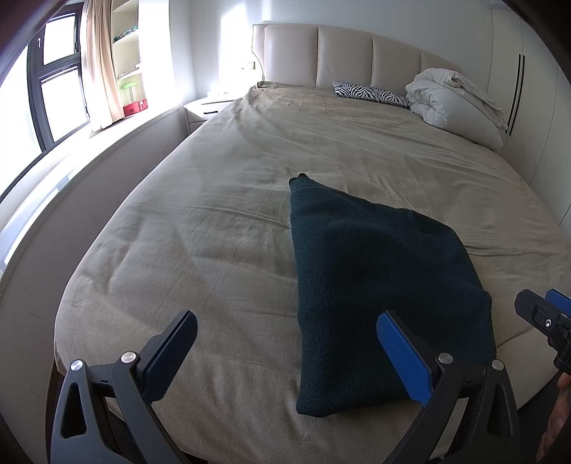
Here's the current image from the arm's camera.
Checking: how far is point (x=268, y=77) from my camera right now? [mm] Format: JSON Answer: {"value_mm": 1457}
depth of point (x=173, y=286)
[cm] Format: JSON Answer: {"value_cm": 22.2}
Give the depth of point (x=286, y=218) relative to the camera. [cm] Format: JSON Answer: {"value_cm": 29.4}
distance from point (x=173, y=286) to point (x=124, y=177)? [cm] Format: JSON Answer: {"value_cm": 131.0}
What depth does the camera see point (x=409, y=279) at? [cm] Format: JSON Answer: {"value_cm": 19.4}
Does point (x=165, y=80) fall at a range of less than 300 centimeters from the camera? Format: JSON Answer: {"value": true}
